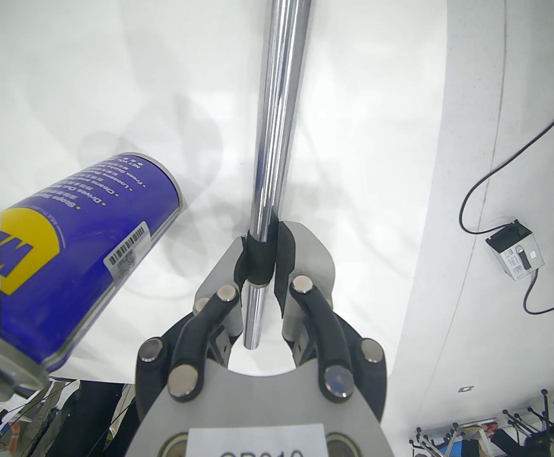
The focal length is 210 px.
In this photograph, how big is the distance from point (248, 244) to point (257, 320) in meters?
0.063

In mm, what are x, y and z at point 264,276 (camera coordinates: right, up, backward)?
(-5, -30, -120)

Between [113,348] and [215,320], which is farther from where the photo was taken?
[113,348]

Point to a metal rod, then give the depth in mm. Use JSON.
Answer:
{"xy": [277, 130], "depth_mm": 88}

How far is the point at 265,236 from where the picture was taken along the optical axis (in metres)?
0.110

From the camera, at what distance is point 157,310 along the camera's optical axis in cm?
18.4

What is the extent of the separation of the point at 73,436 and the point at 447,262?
4.796 feet

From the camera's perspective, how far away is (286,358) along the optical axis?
230 mm

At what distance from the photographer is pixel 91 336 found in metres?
0.229

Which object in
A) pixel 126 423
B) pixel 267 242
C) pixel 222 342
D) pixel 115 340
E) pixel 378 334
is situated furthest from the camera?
pixel 126 423

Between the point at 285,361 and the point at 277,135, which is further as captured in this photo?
the point at 285,361

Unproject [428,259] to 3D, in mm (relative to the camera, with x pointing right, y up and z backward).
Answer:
(641, -139, -844)

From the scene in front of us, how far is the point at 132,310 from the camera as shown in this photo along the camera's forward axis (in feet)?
0.617

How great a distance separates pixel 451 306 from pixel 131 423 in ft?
4.664

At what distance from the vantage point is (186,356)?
0.064 meters

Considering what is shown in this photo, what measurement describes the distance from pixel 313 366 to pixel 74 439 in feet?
3.324

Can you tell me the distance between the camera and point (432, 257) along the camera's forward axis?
0.840m

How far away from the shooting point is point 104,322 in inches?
8.09
